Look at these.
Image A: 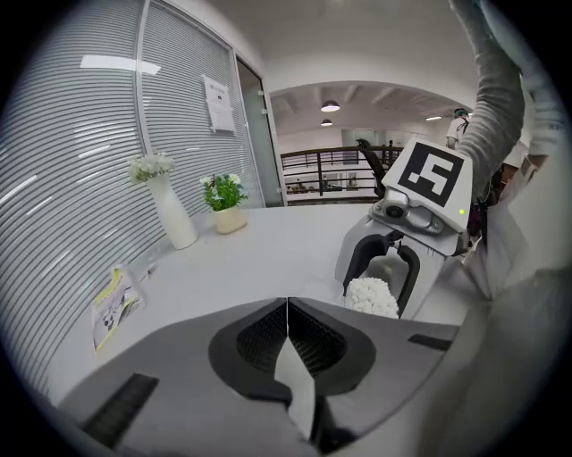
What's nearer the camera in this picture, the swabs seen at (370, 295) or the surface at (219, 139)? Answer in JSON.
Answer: {"estimate": "swabs seen at (370, 295)"}
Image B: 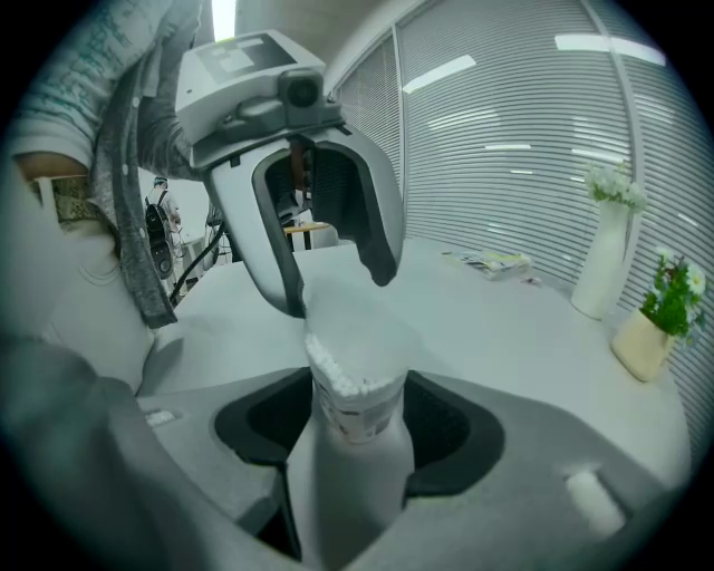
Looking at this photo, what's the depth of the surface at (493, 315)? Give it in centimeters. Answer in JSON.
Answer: {"estimate_cm": 22.2}
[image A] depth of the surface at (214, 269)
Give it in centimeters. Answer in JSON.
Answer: {"estimate_cm": 28.4}
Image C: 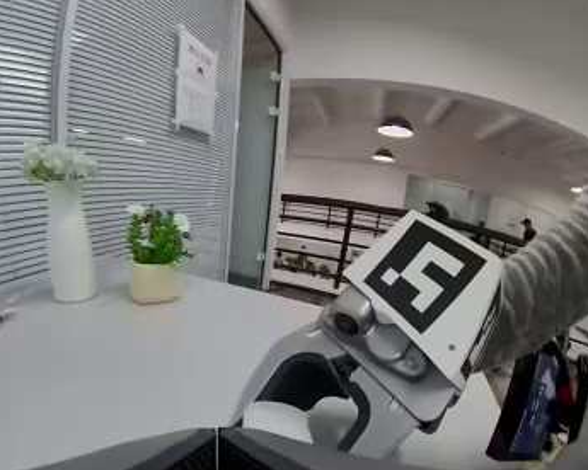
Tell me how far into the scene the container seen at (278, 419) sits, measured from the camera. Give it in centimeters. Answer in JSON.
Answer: {"estimate_cm": 13.1}
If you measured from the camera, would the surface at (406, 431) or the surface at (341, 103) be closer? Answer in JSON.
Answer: {"estimate": "surface at (406, 431)"}
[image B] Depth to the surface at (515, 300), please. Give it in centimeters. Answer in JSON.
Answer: {"estimate_cm": 26.0}
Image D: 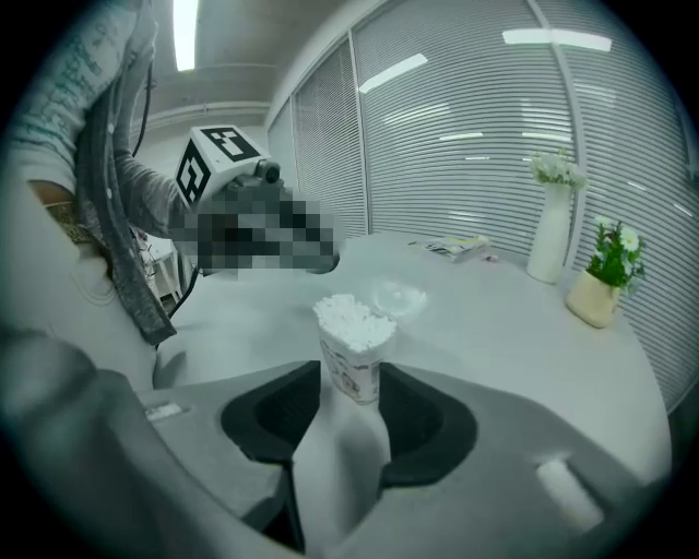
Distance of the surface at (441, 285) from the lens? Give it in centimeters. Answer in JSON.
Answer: {"estimate_cm": 30.5}
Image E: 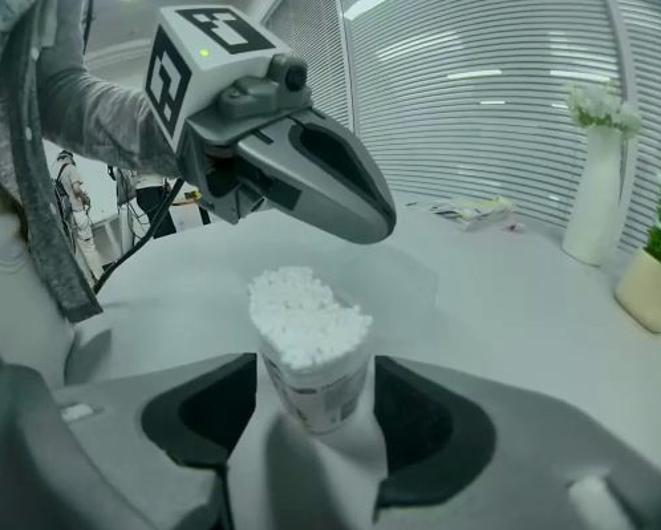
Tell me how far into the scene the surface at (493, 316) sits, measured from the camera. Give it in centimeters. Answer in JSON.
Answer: {"estimate_cm": 16.5}
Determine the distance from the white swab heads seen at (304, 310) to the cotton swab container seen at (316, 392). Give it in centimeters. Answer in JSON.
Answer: {"estimate_cm": 3.3}
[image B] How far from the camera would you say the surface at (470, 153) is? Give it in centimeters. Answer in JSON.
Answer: {"estimate_cm": 57.3}
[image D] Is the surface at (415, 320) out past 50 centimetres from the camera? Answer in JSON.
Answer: {"estimate": false}
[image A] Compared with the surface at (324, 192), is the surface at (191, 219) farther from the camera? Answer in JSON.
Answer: {"estimate": false}
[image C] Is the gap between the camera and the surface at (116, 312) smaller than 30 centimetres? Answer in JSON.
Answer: {"estimate": false}
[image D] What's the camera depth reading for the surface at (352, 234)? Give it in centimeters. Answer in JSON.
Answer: {"estimate_cm": 133.1}
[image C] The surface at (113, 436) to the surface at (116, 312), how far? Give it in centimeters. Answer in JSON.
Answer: {"estimate_cm": 28.3}
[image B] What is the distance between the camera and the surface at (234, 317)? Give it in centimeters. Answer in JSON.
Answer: {"estimate_cm": 23.0}
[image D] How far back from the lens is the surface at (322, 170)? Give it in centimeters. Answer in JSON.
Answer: {"estimate_cm": 134.2}
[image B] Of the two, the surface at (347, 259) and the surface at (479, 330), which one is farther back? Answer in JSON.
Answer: {"estimate": "surface at (347, 259)"}
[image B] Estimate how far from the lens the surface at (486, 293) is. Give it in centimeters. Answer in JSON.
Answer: {"estimate_cm": 28.8}
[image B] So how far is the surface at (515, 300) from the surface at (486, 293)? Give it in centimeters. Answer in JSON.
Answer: {"estimate_cm": 6.3}
